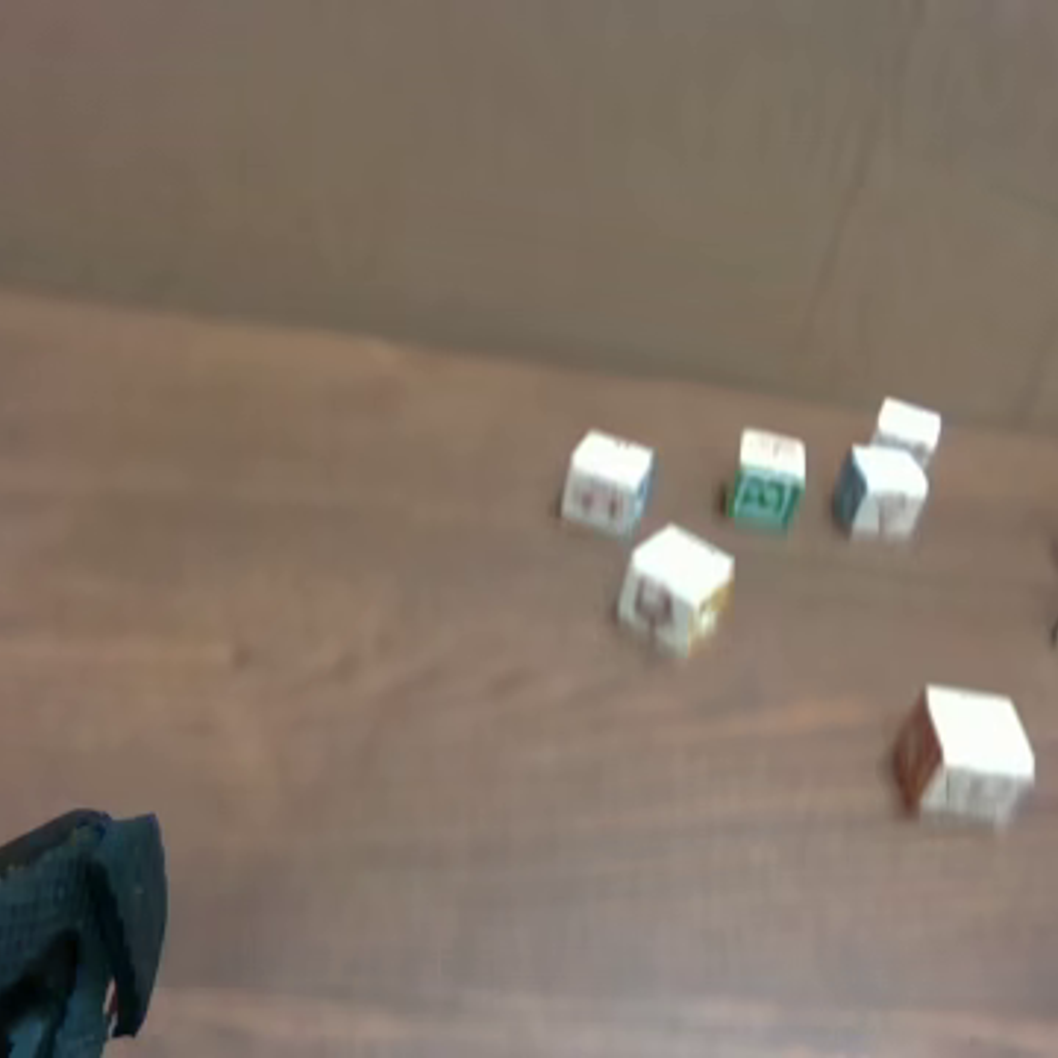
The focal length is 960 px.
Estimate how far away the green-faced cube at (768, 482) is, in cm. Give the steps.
Real span ~ 4.3 cm
Endpoints: (758, 527), (779, 436)
Apparent span = sqrt((779 - 758)**2 + (527 - 436)**2) = 93 px
Depth = focal length * real span / apparent span = 960 * 4.3 / 93 = 44.4 cm
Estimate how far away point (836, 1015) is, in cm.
24.8
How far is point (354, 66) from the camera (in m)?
0.462
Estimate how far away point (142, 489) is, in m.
0.386
